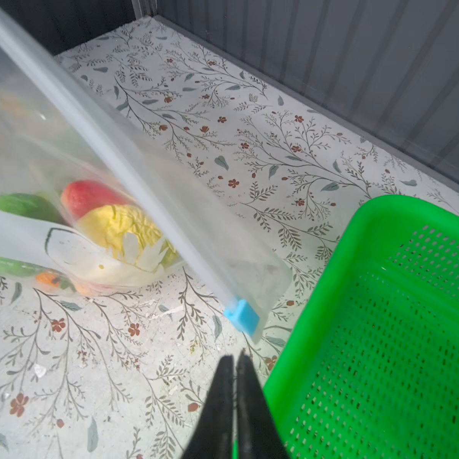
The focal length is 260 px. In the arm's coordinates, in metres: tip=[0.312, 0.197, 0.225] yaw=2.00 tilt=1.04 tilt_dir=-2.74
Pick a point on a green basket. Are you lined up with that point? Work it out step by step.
Green basket: pixel (449, 352)
Spot straight below the gripper: (221, 389)
Gap right in the picture ≈ 0.263 m
Gap up in the picture ≈ 0.032 m
Picture right, in the arm's axes = (cos(yaw), sin(yaw)) = (cos(2.00), sin(2.00)) = (-0.416, 0.909)
Picture up, in the arm's axes = (-sin(yaw), cos(yaw)) = (-0.909, -0.416)
Move = gap right × picture right + gap up × picture up = 0.263 × (-0.416, 0.909) + 0.032 × (-0.909, -0.416) = (-0.138, 0.226) m
Target = tip + move = (0.312, 0.197) + (-0.138, 0.226) = (0.174, 0.423) m
Length of the move = √((-0.138)² + 0.226²) = 0.265 m
Lined up (within 0.02 m)? 0.265 ≥ 0.02, so no
